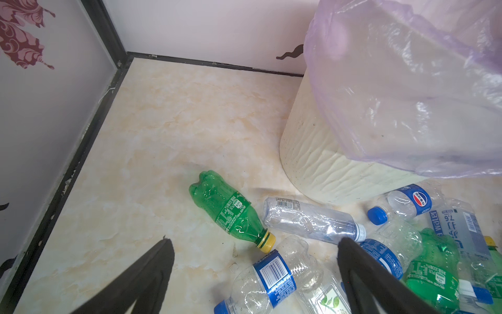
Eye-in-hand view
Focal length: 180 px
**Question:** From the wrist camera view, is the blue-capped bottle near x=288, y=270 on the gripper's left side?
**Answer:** no

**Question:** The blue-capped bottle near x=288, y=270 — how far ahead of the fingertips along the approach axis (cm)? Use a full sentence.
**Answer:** To be level with the blue-capped bottle near x=288, y=270, the gripper must still advance 8.9 cm.

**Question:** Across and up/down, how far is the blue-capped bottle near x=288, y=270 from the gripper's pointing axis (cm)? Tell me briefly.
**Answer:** Move 5.1 cm to the right and 16.8 cm down.

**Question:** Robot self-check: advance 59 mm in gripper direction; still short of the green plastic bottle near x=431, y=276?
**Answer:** yes

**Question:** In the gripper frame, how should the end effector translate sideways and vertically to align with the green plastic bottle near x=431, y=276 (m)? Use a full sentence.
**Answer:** Move the gripper 0.288 m to the right and 0.210 m down.

